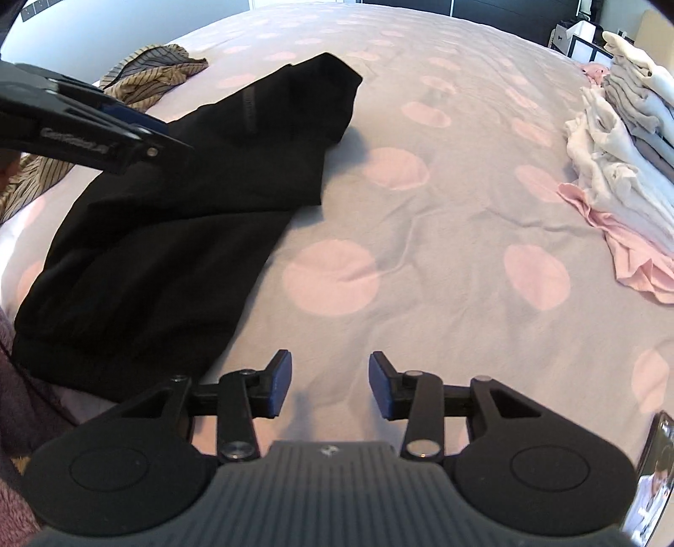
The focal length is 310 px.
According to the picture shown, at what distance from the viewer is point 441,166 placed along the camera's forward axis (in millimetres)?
311

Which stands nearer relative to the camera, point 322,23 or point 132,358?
point 132,358

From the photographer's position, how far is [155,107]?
0.43m

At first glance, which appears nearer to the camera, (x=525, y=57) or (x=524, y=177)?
(x=524, y=177)

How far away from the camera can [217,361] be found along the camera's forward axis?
0.661 feet

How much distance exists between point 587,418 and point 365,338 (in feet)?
0.63

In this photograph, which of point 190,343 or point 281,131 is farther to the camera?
point 281,131

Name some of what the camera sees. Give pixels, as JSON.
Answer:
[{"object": "phone", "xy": [648, 475]}]

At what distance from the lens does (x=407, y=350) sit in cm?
20.6

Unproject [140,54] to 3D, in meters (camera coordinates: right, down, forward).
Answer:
(-0.378, -0.450, 0.408)

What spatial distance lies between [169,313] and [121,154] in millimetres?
123

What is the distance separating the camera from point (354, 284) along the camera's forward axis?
0.23 metres

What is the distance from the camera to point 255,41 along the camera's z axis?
0.63 metres

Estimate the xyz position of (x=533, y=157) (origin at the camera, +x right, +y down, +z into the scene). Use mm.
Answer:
(266, -166, 332)

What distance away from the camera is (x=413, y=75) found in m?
0.46

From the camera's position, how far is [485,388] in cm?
8.3

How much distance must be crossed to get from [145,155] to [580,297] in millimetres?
343

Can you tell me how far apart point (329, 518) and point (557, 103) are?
0.77m
